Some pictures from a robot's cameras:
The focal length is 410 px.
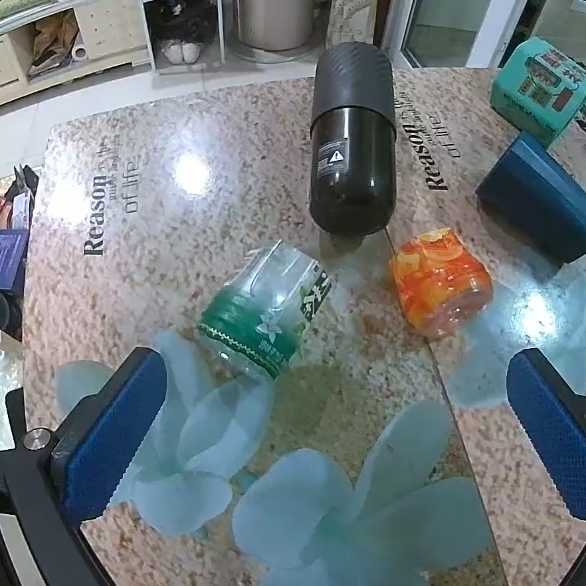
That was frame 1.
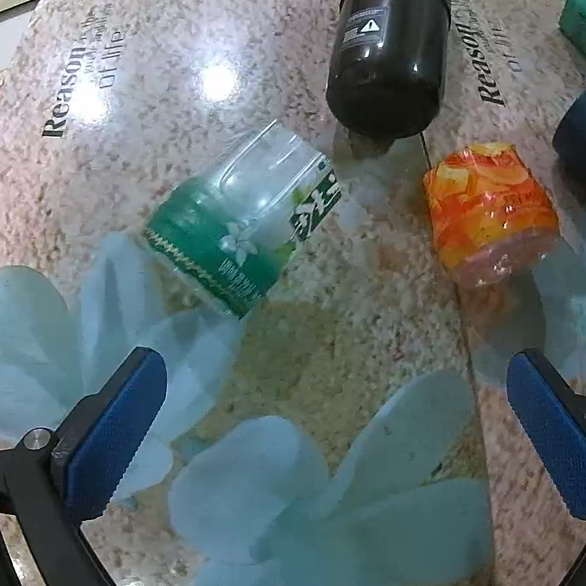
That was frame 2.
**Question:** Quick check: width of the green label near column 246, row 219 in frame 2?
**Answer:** 0.052 m

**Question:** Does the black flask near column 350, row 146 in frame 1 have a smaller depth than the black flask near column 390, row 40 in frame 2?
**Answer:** no

